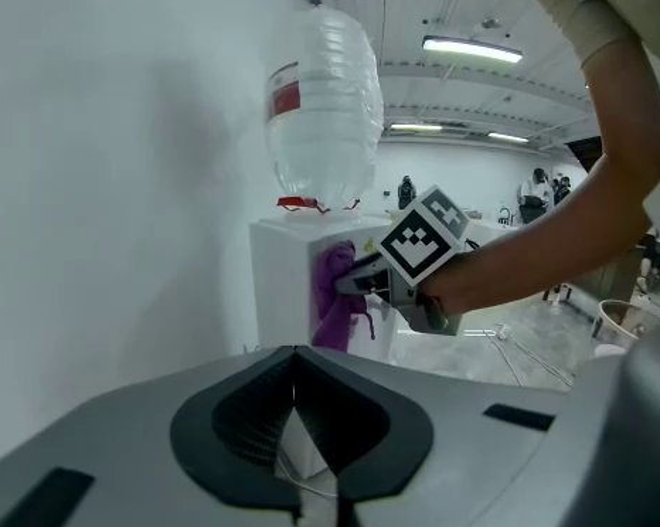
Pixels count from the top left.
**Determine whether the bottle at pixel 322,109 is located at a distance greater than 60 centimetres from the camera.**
nope

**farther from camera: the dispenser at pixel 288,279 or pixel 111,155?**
dispenser at pixel 288,279

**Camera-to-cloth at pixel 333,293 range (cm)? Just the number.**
35.0

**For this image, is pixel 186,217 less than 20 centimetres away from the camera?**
nope

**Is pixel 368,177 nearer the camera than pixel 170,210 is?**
nope

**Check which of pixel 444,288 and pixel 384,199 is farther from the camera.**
pixel 384,199

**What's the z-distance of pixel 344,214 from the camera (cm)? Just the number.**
48.2

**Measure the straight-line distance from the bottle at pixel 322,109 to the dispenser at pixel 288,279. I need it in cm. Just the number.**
33.2

